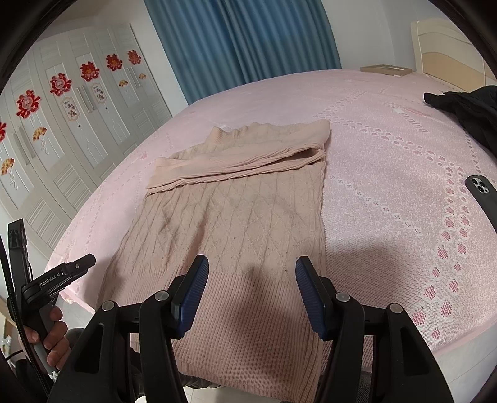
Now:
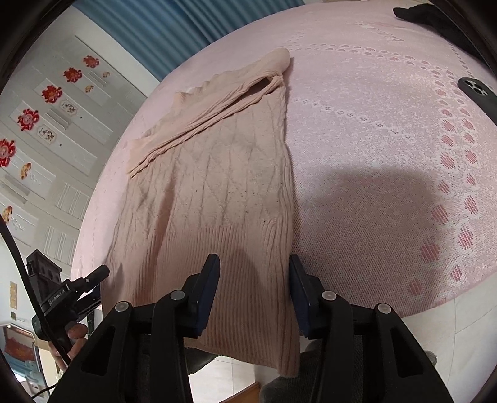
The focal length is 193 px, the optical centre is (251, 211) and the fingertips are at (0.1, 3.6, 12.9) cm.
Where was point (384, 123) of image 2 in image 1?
[401, 216]
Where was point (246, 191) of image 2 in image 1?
[287, 253]
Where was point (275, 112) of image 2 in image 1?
[316, 185]
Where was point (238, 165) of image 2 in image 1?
[279, 226]
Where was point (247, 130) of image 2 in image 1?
[288, 194]
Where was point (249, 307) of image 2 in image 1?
[276, 351]
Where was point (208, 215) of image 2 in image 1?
[246, 264]
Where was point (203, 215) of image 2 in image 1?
[240, 263]
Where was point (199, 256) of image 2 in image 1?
[231, 300]
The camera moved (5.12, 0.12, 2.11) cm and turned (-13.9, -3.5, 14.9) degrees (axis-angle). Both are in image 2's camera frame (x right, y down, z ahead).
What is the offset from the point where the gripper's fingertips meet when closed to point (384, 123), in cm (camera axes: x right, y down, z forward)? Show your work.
Match in image 1: (401, 216)
Lens distortion: too large to triangulate
Estimated depth ≈ 13.1 cm
Right of the camera ≈ 12.1 cm
Down from the camera ≈ -8.0 cm
Offset = (right, down, depth) − fingertips = (12.1, -8.0, 13.1) − (0.1, 3.6, 12.9) = (12.0, -11.6, 0.2) cm
If I closed now, would that point be between the fingertips? no
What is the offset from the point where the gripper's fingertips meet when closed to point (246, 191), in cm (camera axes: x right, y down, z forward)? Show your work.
Match in image 1: (287, 253)
Lens distortion: small
With the camera's turn undone = (287, 253) rotated by (13.9, 3.5, -14.9) degrees = (302, 194)
Parallax in x = 302 − 246 = 56 px
Pixels from centre = 302 − 251 = 51 px
Depth = (focal length × move right − pixels from centre × move ahead) / parallax = (193 × 5.12 − 51 × 2.11) / 56 = (988.16 − 107.61) / 56 = 880.55 / 56 = 15.7 cm
Right of the camera = (x − centre x) × depth / focal length = (246 − 251) × 15.7 / 193 = -0.4 cm
Down from the camera = (y − centre y) × depth / focal length = (191 − 211) × 15.7 / 193 = -1.6 cm
Offset = (right, down, depth) − fingertips = (-0.4, -1.6, 15.7) − (0.1, 3.6, 12.9) = (-0.5, -5.2, 2.8) cm
If I closed now, would that point be between the fingertips? no
